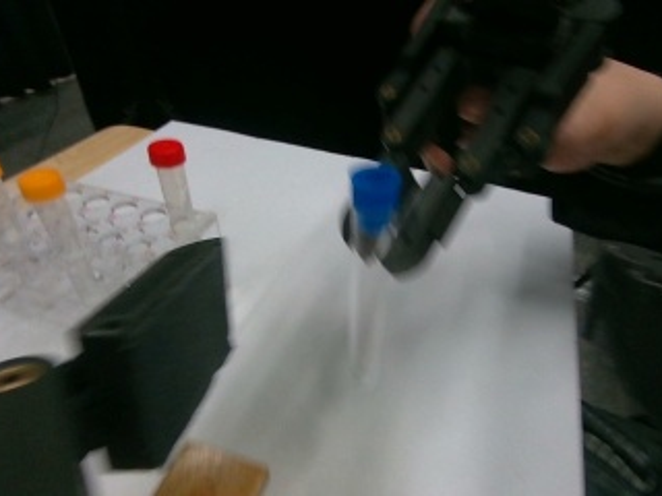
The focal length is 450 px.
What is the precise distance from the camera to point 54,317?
0.34 metres

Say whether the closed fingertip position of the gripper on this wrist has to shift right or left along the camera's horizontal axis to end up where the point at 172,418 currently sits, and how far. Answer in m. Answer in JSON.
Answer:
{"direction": "left", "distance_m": 0.045}

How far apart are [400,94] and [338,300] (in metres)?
0.20

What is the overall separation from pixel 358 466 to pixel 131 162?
41.8cm

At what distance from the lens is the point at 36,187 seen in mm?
256

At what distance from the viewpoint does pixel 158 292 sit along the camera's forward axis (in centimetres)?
7.5

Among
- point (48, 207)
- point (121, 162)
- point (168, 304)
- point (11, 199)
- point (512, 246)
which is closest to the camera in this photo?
point (168, 304)

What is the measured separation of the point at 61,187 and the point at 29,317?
0.436ft

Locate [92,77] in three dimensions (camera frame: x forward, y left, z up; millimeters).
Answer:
(1402, 719, 517)

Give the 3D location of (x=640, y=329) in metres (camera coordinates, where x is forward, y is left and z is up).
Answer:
(0.072, -0.053, -0.014)

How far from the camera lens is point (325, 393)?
0.29 m

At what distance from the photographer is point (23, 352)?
317mm

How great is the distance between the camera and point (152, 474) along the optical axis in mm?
253

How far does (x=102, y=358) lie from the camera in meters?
0.07

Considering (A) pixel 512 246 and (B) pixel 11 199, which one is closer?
(B) pixel 11 199

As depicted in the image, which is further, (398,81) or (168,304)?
(398,81)

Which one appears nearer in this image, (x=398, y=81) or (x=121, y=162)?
(x=398, y=81)

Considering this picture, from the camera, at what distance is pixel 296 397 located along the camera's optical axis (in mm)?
288

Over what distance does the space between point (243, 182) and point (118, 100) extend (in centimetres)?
119.1

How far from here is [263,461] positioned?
0.26 meters

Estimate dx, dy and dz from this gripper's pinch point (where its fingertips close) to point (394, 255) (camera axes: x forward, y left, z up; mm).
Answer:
(49, -4, 4)

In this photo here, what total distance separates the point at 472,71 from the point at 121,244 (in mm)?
234

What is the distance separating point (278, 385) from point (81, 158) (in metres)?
0.43

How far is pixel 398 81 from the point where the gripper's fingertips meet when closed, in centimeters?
11.2

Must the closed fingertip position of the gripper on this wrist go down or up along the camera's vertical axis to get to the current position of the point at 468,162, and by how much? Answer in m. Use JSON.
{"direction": "up", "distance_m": 0.038}

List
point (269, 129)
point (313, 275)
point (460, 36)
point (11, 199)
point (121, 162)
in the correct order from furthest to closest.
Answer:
point (269, 129) > point (121, 162) > point (313, 275) > point (11, 199) > point (460, 36)

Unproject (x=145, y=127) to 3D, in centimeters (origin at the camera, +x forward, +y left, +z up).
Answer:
(151.9, 60.6, 39.9)
